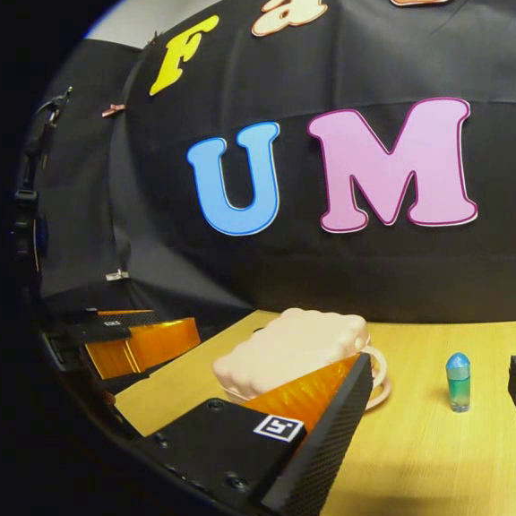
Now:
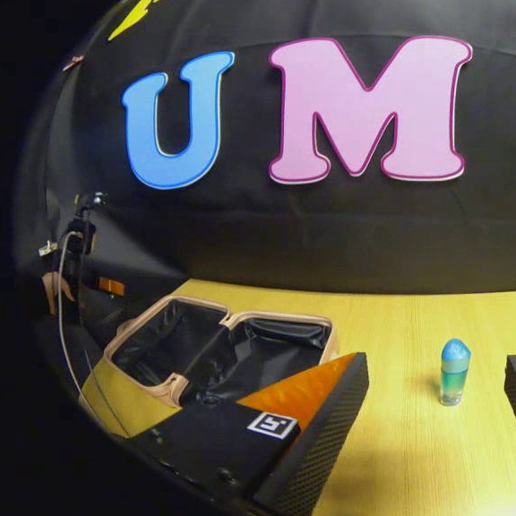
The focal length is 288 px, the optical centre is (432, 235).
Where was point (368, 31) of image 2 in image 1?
[382, 100]
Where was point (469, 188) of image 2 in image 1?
[487, 228]
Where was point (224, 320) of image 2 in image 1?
hidden
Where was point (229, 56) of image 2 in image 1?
[275, 127]
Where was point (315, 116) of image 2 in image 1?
[351, 177]
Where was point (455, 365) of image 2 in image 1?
[459, 373]
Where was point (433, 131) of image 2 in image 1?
[447, 183]
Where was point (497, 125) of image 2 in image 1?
[503, 171]
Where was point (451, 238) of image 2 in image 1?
[477, 273]
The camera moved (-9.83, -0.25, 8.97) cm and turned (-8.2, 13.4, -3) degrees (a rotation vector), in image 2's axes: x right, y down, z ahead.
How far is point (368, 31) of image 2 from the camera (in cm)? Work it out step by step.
Same point in image 1: (382, 100)
Lens distortion: too large to triangulate
Estimated depth ≈ 37.9 cm
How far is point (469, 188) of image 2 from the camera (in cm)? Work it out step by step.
Same point in image 1: (487, 228)
Lens distortion: too large to triangulate
Estimated depth ≈ 55.2 cm
